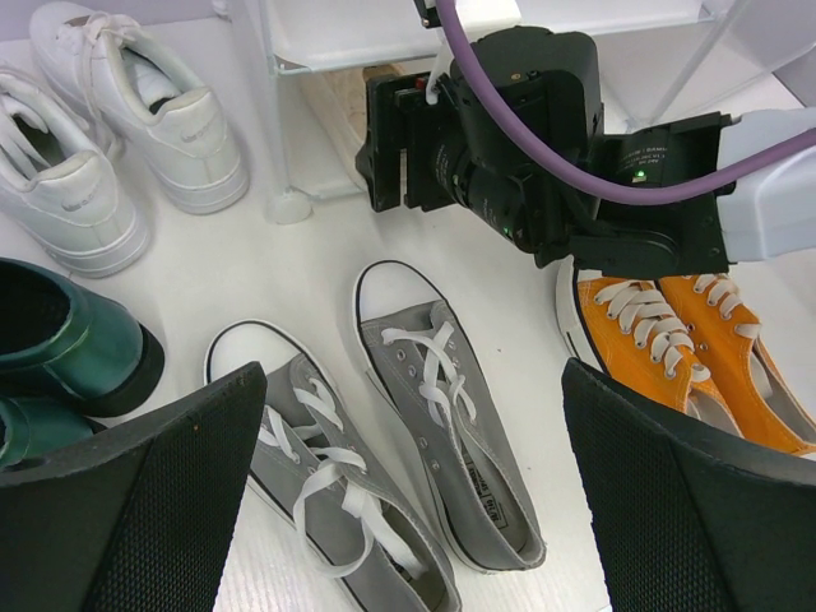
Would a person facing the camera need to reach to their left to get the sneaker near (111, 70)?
No
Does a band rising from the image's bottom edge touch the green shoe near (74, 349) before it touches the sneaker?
Yes
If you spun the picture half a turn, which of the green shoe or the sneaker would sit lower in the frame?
The sneaker
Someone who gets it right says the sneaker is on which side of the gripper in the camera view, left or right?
Left
